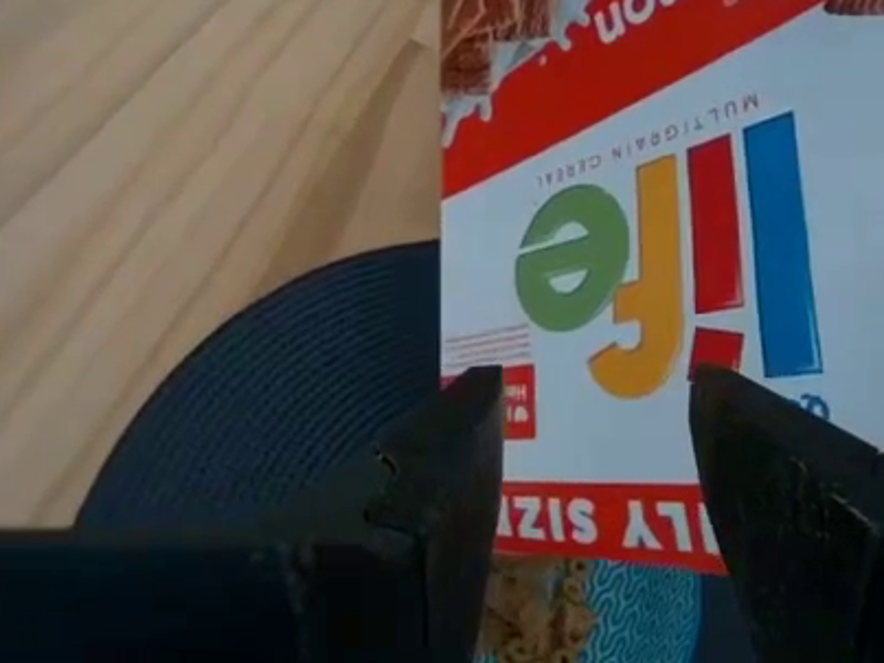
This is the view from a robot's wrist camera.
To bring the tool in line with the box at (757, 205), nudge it right.
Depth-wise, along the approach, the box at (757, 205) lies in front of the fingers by 91mm.
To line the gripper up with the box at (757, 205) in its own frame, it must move 8mm up.
